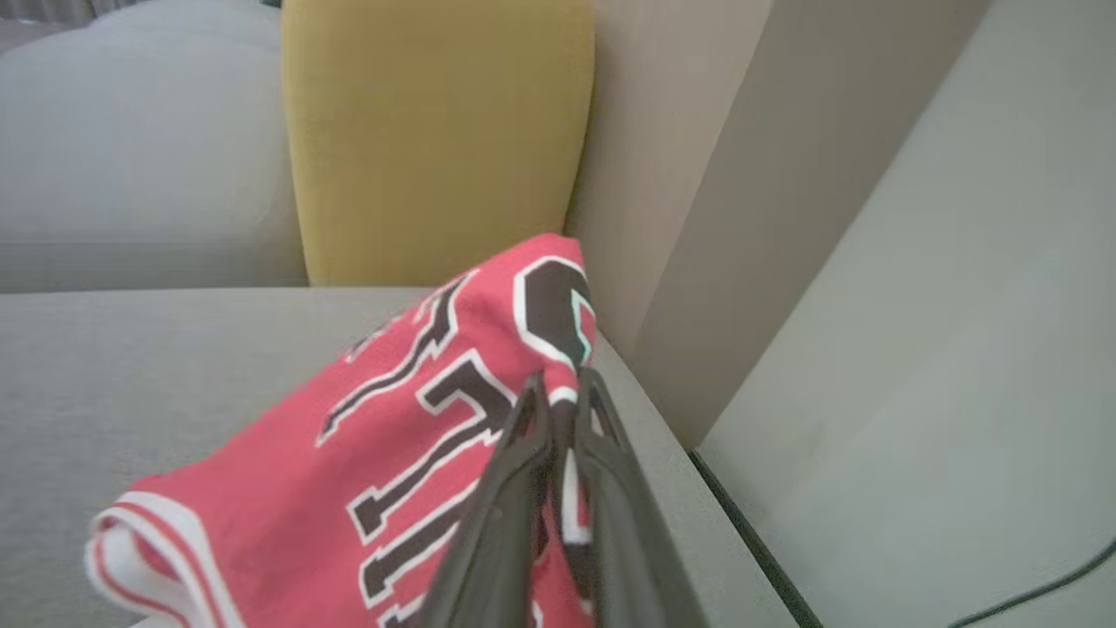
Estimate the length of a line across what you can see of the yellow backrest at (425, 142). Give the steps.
Actual size ≈ 29.9 cm
Edges: (290, 142), (581, 142)
Size in the image = 581 − 290 = 291 px
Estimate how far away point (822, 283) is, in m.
0.492
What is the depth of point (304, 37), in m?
0.359
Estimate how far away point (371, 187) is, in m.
0.433
